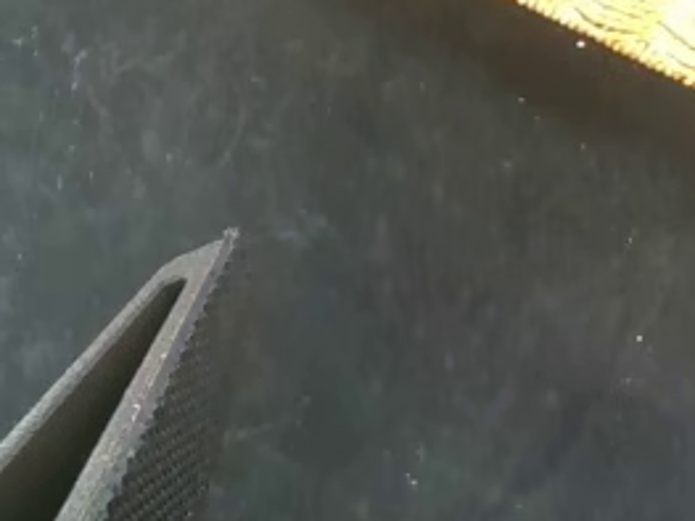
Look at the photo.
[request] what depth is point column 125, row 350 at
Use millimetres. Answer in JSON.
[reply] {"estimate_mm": 107}
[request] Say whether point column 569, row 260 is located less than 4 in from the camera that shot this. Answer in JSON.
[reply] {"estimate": false}
